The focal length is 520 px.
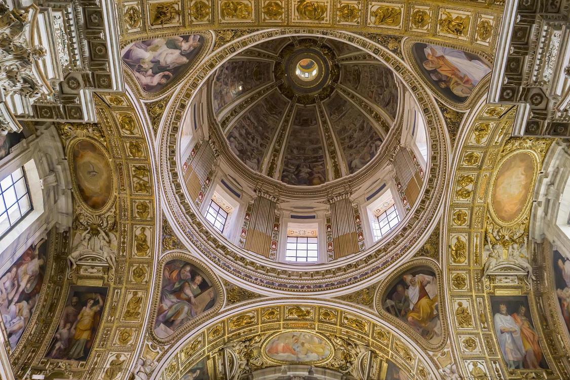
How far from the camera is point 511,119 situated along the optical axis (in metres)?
14.3

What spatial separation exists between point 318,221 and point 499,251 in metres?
7.62

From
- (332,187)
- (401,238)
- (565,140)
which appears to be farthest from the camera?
(332,187)

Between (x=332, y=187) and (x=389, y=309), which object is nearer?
(x=389, y=309)

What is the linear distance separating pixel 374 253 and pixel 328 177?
679 cm

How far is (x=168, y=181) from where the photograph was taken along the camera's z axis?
1702 centimetres

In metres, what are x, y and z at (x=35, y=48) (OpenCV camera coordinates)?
(-4.36, -2.48, 9.42)

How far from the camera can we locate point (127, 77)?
14172 millimetres

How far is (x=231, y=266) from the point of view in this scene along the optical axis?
17535mm

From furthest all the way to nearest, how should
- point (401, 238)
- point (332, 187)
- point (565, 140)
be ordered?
point (332, 187)
point (401, 238)
point (565, 140)

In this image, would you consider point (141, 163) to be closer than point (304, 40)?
Yes

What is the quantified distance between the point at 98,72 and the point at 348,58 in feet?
49.2

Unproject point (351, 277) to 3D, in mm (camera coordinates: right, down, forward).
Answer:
(2246, 2943, 17342)

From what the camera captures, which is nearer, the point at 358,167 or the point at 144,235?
the point at 144,235

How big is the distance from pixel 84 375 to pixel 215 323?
3.95 metres

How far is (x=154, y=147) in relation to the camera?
1598 centimetres

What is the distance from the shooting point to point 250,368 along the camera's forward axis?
18.4 metres

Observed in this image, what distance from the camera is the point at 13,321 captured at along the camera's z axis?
14.9 m

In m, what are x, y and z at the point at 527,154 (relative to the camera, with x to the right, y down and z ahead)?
(7.21, -1.06, 15.13)

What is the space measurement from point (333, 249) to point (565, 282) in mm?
7969

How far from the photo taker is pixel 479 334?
15.2 meters

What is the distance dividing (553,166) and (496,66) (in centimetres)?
580

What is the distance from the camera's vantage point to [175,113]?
16.2m
